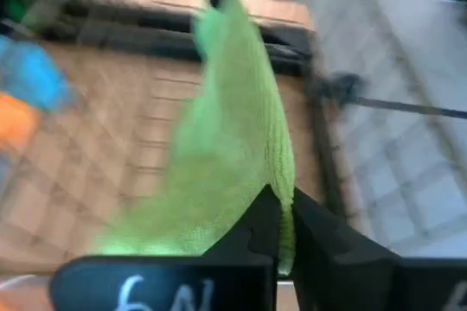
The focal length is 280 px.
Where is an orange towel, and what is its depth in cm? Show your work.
Position in the image: (4, 120)
Opposite edges: (5, 93), (5, 149)
Size in the image = 149 - 93 = 56 px
Physical size ~ 4.7 cm
Distance from the camera = focal length * physical size / size in the image = 280 * 4.7 / 56 = 23.5 cm
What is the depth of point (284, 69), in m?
0.34
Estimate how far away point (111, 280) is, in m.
0.03
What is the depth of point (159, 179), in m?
0.24
